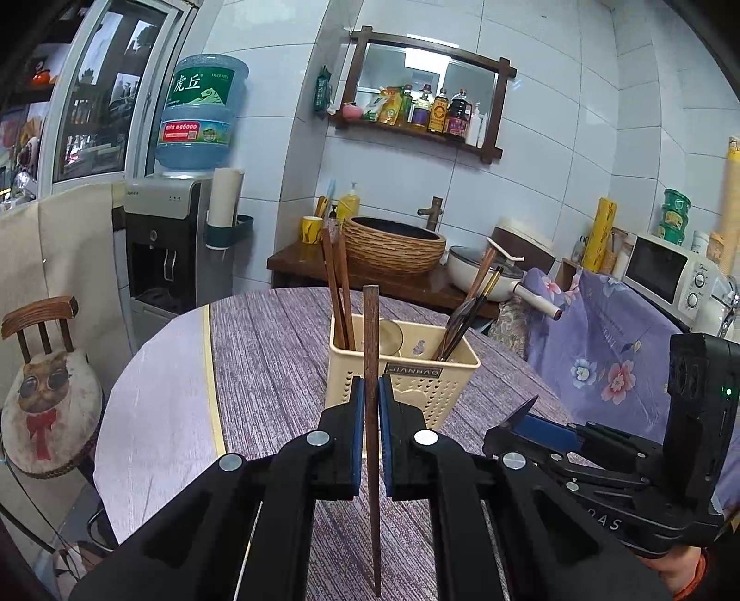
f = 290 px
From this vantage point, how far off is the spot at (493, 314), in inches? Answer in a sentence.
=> From the lens, the spot at (493, 314) is about 34.8 inches away.
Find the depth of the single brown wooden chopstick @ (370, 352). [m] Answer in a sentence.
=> The single brown wooden chopstick @ (370, 352) lies at roughly 0.128 metres from the camera.
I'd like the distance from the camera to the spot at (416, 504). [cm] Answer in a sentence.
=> The distance from the camera to the spot at (416, 504) is 25.4 centimetres.
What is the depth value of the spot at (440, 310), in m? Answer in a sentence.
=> Looking through the camera, the spot at (440, 310) is about 0.904 metres away.
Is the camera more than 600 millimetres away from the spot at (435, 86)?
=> yes
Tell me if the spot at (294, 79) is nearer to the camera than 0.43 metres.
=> no
